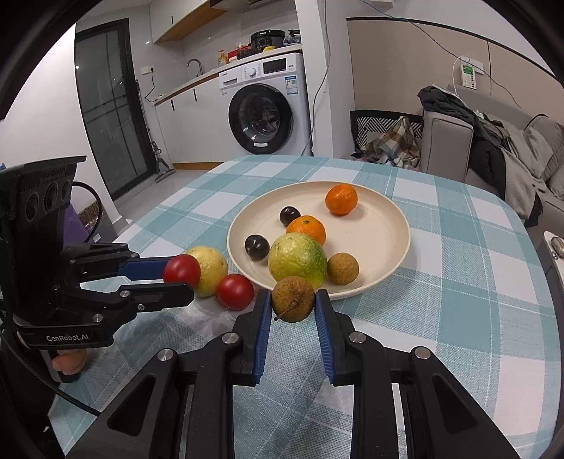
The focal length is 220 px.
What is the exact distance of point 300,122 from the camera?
1.085 m

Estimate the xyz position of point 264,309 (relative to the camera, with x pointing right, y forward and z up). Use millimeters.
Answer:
(-13, 101, -31)

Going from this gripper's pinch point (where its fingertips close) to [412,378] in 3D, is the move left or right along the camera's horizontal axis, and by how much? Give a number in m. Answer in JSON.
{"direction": "right", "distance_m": 0.042}

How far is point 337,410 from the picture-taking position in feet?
0.370

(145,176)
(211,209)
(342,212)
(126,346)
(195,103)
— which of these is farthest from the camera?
(145,176)

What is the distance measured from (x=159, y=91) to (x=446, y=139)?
8.697 feet

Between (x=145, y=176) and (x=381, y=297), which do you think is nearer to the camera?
(x=381, y=297)

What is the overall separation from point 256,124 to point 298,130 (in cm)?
41.4

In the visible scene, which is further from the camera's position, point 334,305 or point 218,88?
point 218,88

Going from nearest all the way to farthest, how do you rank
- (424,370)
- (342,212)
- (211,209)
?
(424,370) < (342,212) < (211,209)

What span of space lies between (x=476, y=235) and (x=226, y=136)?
173.1 centimetres

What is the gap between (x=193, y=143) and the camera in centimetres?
176.3

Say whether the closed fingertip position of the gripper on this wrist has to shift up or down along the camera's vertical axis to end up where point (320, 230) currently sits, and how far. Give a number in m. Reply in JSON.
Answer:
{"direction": "up", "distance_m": 0.051}

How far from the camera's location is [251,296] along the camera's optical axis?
0.181 meters

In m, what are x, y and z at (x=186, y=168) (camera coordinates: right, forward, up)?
(-1.162, 2.075, 0.832)

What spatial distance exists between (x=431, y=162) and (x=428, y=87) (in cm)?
39.2

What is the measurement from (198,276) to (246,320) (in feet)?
0.258

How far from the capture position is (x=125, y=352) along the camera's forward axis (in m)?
0.151

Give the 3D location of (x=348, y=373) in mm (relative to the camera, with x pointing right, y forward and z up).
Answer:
(20, 66, -46)

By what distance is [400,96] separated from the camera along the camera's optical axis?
111.1 centimetres

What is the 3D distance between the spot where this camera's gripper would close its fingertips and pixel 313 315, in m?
0.054

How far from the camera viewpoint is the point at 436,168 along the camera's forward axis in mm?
710

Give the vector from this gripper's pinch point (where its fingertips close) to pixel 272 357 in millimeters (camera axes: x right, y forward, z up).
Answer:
(-16, 21, -50)

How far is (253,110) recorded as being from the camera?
1.277 m

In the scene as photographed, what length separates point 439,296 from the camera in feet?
0.544

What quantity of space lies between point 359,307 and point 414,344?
0.059 metres

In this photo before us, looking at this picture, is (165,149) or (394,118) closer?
(394,118)
